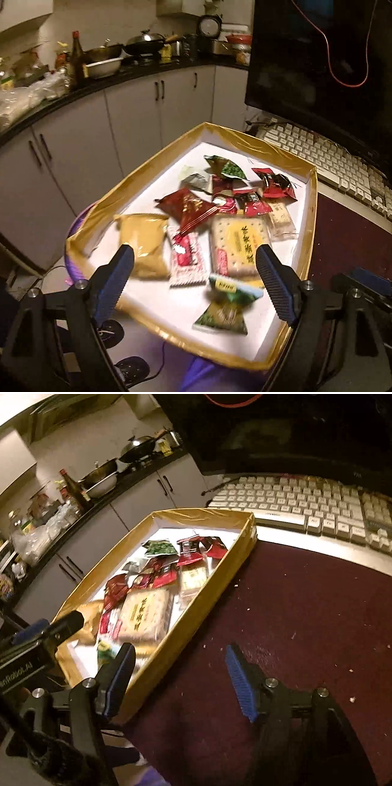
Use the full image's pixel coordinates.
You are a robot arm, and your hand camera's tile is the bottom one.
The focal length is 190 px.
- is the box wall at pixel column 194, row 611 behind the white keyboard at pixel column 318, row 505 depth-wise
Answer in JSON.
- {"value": false}
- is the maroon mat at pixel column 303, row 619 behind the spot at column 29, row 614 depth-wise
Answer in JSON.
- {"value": false}
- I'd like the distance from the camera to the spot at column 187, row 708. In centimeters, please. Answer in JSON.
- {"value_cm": 14.8}
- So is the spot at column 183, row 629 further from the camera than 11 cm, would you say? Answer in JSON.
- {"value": true}
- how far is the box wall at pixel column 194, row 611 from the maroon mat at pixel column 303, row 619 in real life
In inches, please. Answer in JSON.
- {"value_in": 4.4}
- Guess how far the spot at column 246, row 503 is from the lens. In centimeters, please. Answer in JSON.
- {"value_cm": 28.5}
